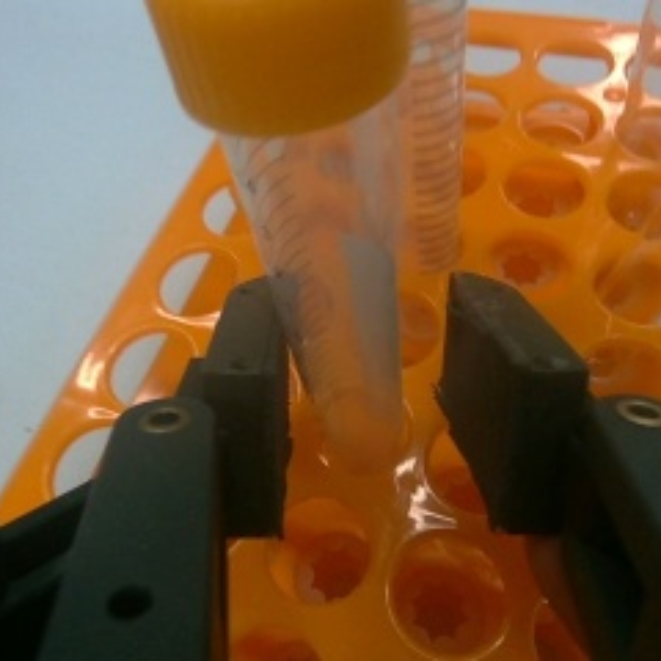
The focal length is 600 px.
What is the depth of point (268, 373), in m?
0.068
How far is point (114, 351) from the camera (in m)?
0.126
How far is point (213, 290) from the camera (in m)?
0.131
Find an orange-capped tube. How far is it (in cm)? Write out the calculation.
Location: (282, 64)
Edges: (169, 67), (403, 67)
Apparent size = 403 − 169 = 234 px
Physical size ≈ 1.6 cm
Depth = focal length × physical size ÷ apparent size = 600 × 1.6 ÷ 234 = 4.1 cm
